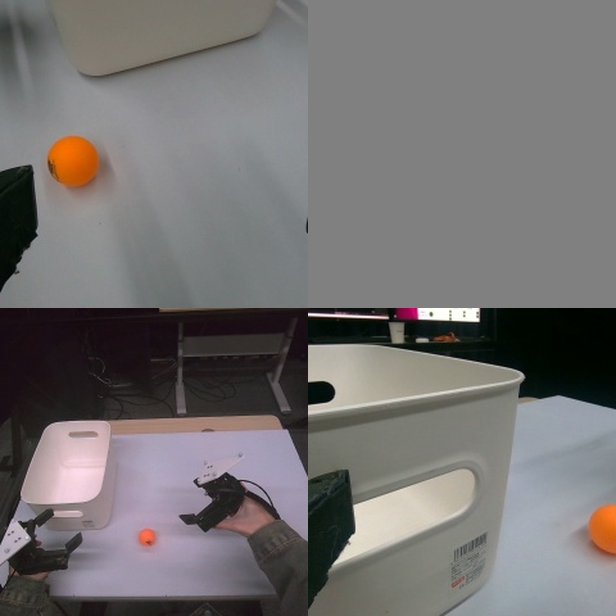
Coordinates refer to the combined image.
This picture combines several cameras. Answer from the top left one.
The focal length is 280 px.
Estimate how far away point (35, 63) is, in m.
0.32
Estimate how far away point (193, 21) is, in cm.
27.6
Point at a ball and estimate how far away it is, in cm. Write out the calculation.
Position in the image: (73, 161)
Edges: (48, 161), (99, 161)
Size in the image = 99 − 48 = 51 px
True size ≈ 3.8 cm
Depth = focal length × true size / size in the image = 280 × 3.8 / 51 = 20.9 cm
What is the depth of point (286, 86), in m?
0.29
